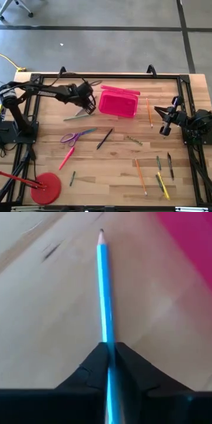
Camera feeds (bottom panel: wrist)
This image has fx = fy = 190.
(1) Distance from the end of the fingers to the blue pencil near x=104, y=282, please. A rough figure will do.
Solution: roughly 4cm
